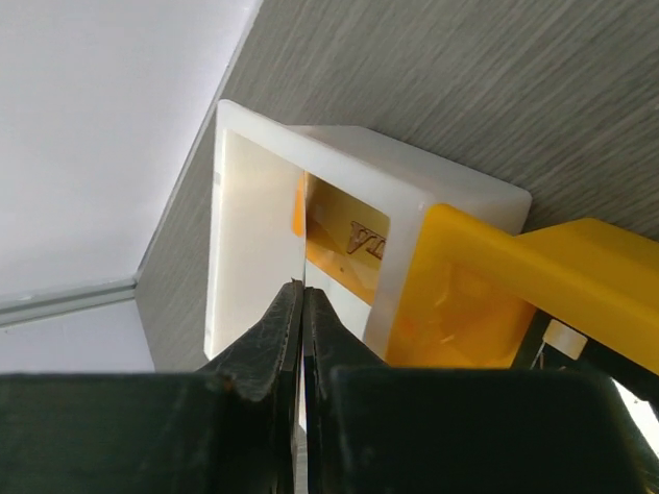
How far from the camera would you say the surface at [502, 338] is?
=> 14.4 cm.
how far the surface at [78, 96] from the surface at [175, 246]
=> 20.6 cm.
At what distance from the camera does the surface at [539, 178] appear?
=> 16.9 cm.
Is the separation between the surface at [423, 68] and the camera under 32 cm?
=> Yes.
